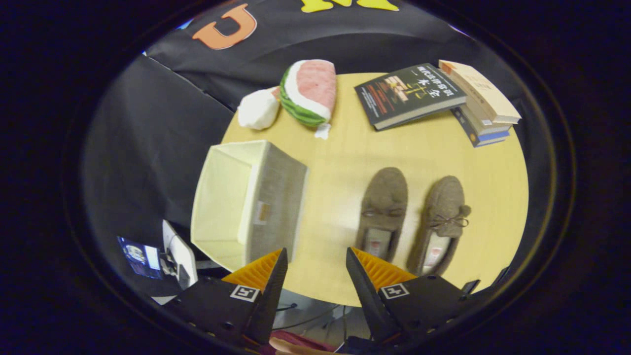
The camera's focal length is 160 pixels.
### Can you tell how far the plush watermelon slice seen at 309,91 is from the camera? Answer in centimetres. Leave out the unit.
32.3

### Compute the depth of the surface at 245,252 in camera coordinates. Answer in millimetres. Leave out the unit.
200

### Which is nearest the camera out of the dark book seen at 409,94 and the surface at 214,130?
dark book seen at 409,94

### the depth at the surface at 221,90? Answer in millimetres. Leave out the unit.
662

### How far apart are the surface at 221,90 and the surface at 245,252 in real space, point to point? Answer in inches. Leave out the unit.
39.3

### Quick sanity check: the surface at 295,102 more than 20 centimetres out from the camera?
Yep.

